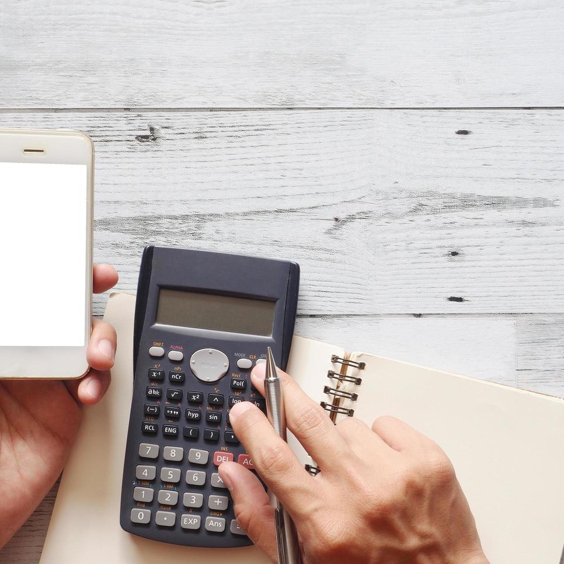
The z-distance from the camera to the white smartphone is 42.5 centimeters.
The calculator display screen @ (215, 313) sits 45.6 centimeters from the camera.
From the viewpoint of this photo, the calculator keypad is 44.8 centimeters away.
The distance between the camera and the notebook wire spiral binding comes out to 45.7 centimeters.
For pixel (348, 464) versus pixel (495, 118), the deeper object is pixel (495, 118).
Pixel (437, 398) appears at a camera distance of 45.8 centimeters.
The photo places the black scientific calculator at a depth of 45.0 centimeters.
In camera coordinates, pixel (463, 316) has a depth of 47.8 centimeters.
